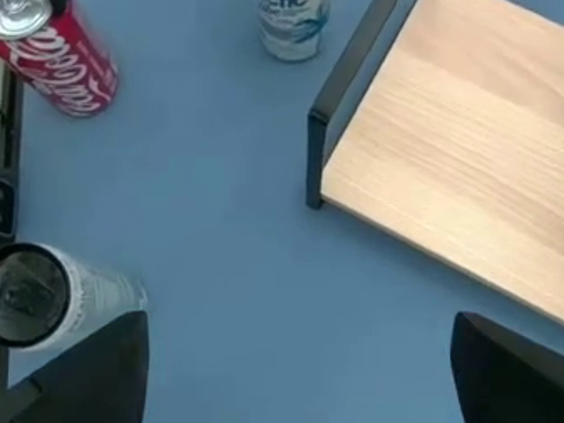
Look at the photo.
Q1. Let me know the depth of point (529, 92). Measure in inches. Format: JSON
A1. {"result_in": 15.8}

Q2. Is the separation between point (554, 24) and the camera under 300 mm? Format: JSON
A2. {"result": false}

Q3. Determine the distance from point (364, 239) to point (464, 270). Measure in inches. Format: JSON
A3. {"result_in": 3.1}

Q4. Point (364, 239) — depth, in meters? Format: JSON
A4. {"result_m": 0.419}

